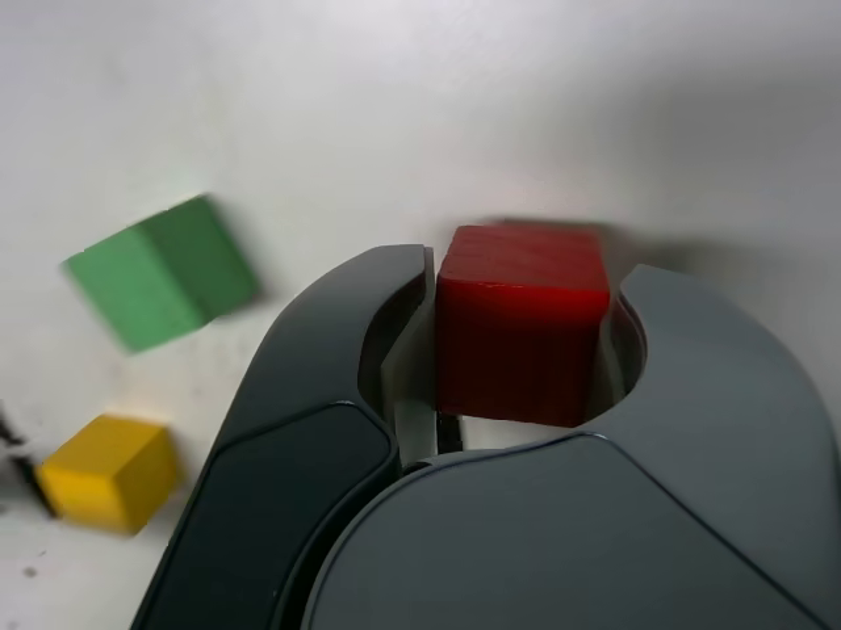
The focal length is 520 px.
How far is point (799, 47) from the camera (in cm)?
12.6
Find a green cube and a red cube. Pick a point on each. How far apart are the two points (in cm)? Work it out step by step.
Green cube: pixel (167, 274), depth ~ 17.3 cm
Red cube: pixel (523, 294), depth ~ 11.2 cm
Gap in the image plane ~ 10.8 cm
Depth gap = 17.3 - 11.2 = 6.1 cm
Distance = sqrt(gap in the image plane**2 + depth gap**2) = sqrt(10.8**2 + 6.1**2) = 12.4 cm
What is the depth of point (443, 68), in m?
0.147
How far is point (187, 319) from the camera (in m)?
0.179
